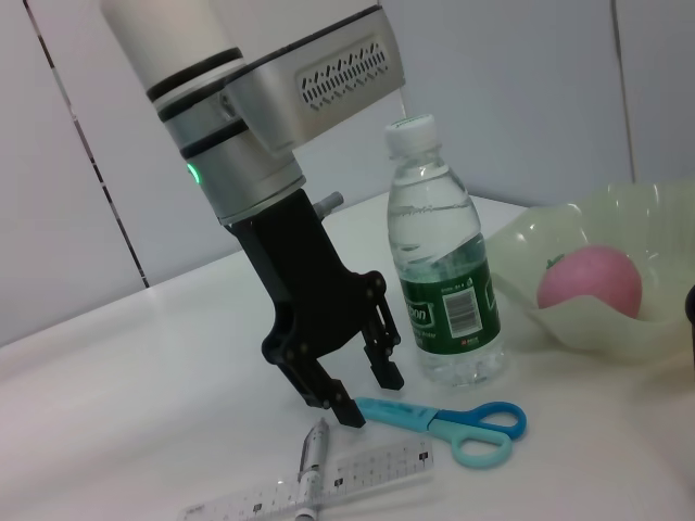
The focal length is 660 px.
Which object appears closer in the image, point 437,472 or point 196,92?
point 196,92

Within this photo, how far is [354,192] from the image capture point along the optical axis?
923 mm

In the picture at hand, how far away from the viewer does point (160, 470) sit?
45.1 cm

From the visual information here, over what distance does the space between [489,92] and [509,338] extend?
13.22 inches

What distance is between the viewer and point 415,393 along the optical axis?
455 millimetres

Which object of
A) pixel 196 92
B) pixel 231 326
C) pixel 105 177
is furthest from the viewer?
pixel 105 177

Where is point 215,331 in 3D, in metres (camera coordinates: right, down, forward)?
(-0.137, 0.068, 0.647)

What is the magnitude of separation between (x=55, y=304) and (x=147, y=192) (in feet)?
0.559

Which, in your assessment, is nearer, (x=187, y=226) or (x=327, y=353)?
(x=327, y=353)

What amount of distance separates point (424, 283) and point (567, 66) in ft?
1.007

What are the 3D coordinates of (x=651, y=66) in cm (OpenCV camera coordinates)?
(22.9, -15.2, 51.5)

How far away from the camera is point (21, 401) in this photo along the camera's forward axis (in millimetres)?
617

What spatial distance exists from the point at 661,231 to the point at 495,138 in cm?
26.5

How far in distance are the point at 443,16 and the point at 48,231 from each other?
51.3 centimetres

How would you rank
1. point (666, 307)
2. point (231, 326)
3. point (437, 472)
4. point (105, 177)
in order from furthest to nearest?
1. point (105, 177)
2. point (231, 326)
3. point (666, 307)
4. point (437, 472)

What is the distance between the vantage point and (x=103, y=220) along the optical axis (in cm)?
79.0

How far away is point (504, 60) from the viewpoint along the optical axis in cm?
67.5

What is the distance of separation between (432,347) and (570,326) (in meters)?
0.087

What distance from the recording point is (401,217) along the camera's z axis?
404 mm

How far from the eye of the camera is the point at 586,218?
1.787 feet

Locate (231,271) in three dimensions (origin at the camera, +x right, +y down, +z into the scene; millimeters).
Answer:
(-151, 12, 805)

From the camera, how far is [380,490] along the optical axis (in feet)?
1.229

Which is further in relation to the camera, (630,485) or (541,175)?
(541,175)
